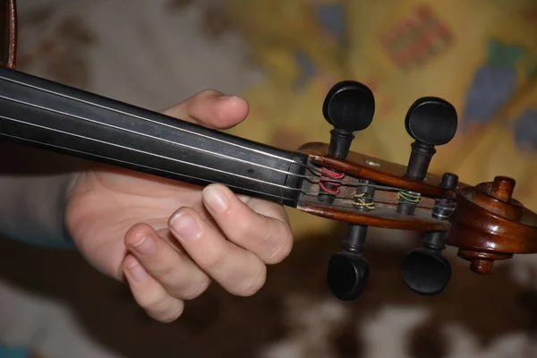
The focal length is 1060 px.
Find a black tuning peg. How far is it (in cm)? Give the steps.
Position in the image: (430, 255)
Endpoints: (421, 294), (451, 173)
Span in pixels = √((451 − 421)² + (294 − 173)²) = 125 px
Real span ≈ 4.9 cm
Distance from the camera = focal length × real span ÷ span in pixels = 1060 × 4.9 ÷ 125 = 41.6 cm
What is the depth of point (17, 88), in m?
0.387
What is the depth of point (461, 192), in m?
0.411
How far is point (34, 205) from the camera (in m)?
0.519
